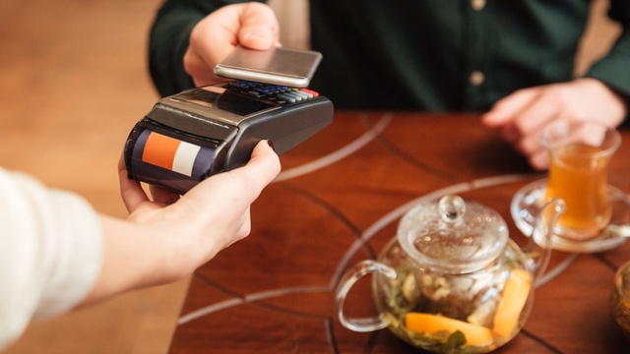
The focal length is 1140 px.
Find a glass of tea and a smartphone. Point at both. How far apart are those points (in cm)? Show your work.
Glass of tea: at (580, 175), depth ≈ 92.7 cm
Smartphone: at (271, 66), depth ≈ 82.3 cm
Offset across the image ≈ 26.0 cm
Depth offset = 92.7 - 82.3 = 10.4 cm
Total distance = √(offset across the image² + depth offset²) = √(26.0² + 10.4²) = 28.0 cm
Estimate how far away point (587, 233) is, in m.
0.93
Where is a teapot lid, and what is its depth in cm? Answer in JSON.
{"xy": [453, 235], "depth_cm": 80.6}
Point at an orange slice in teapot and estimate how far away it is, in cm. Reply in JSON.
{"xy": [449, 327], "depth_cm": 79.7}
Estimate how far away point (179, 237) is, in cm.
68.7
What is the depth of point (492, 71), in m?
1.23
